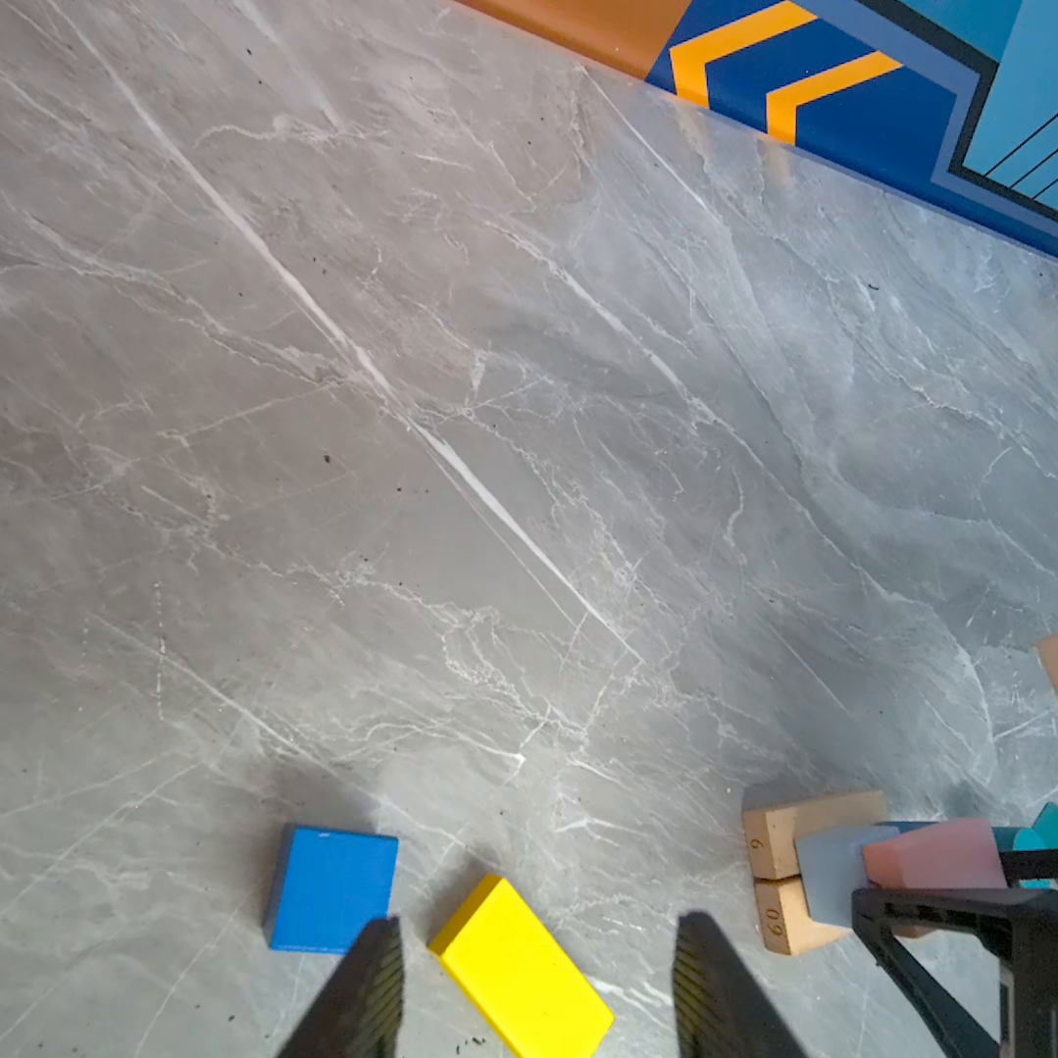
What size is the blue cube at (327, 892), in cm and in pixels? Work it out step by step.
Physical size ≈ 3.2 cm
Opposite edges: (273, 886), (390, 900)
Apparent size = √((390 − 273)² + (900 − 886)²) = 118 px
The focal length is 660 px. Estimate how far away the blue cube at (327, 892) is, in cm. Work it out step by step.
Distance = focal length × physical size ÷ apparent size = 660 × 3.2 ÷ 118 = 17.9 cm
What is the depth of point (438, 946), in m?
0.212
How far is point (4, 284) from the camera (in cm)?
21.5
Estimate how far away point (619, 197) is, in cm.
36.1
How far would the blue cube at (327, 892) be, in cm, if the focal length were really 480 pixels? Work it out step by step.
Distance = focal length × physical size ÷ apparent size = 480 × 3.2 ÷ 118 = 13.0 cm
